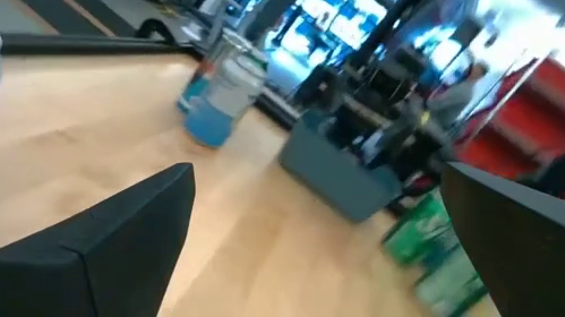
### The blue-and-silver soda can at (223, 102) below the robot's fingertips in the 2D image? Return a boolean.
False.

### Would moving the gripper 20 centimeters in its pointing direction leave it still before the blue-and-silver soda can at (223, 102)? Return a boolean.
True

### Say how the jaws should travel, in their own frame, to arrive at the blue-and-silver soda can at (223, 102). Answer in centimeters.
Left 8.9 centimeters, then down 9.1 centimeters, then forward 36.0 centimeters.

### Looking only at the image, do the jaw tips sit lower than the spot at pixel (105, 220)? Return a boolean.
False.

